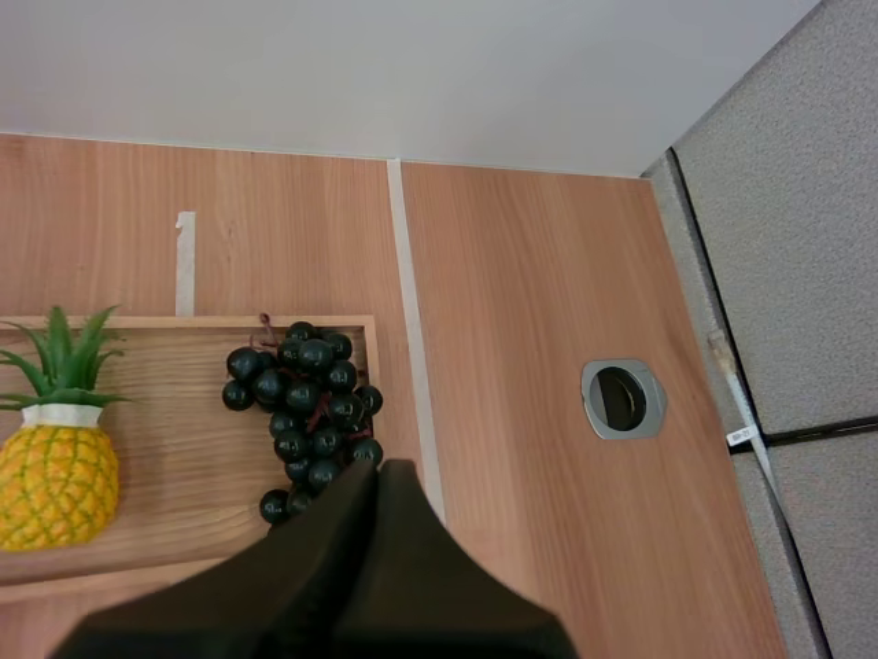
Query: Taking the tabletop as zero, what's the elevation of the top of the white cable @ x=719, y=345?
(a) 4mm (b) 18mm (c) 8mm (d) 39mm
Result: d
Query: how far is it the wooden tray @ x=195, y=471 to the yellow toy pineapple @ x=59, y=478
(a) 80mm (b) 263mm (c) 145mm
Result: a
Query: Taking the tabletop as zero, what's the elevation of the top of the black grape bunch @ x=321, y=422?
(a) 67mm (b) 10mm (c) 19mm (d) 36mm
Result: a
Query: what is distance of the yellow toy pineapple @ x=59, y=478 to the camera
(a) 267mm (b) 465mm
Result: a
